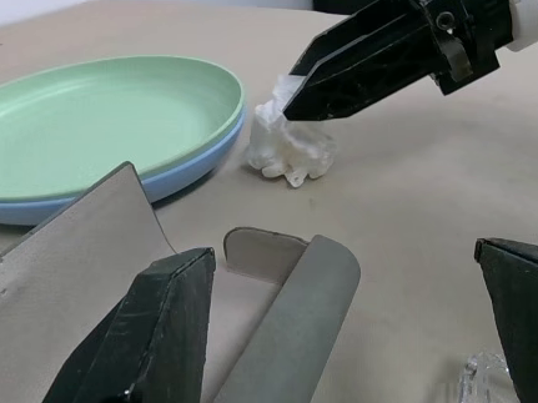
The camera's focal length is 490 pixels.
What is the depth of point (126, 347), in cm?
6.6
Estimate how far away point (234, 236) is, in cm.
20.3
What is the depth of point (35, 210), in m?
0.227
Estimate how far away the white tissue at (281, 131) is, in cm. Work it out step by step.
Physical size ≈ 4.8 cm
Opposite edges: (267, 101), (304, 179)
Size in pixels = √((304 - 267)² + (179 - 101)²) = 86 px
Depth = focal length × physical size / size in pixels = 490 × 4.8 / 86 = 27.3 cm
